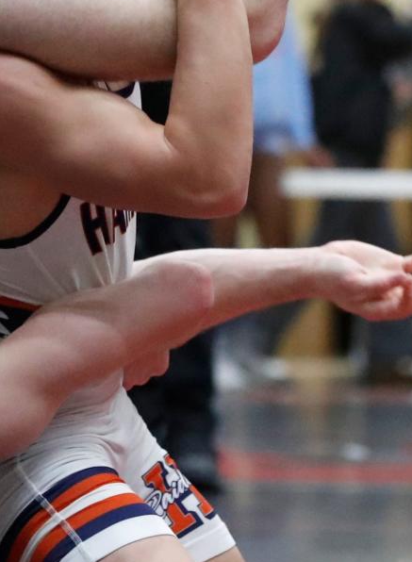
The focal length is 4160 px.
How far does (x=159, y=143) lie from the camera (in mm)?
3943

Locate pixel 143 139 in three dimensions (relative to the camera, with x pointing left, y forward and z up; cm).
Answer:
(6, 394, 13)

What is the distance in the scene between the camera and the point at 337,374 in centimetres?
1546

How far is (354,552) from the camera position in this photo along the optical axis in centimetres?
703

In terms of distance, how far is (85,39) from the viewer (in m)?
3.99

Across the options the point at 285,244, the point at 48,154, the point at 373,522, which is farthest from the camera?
the point at 285,244

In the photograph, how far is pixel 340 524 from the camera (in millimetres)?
7680

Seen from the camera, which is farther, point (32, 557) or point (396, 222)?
point (396, 222)

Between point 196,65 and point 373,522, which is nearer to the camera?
point 196,65

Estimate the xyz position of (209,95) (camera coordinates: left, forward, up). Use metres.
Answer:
(0.00, 3.95, 0.18)

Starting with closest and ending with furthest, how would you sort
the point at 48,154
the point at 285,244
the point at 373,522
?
the point at 48,154 → the point at 373,522 → the point at 285,244

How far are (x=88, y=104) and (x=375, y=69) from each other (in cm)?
1125

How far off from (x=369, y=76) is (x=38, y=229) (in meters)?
11.0

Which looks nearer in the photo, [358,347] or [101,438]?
[101,438]

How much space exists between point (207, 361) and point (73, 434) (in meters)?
3.88

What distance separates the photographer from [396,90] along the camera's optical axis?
1676cm

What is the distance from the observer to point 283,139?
13613 millimetres

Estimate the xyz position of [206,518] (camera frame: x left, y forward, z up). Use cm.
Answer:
(0, 454, -26)

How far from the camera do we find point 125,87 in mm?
4327

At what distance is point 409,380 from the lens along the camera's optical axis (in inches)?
566

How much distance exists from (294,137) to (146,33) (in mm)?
9578

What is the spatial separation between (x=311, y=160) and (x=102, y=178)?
38.6 ft

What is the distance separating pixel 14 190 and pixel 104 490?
0.31 m
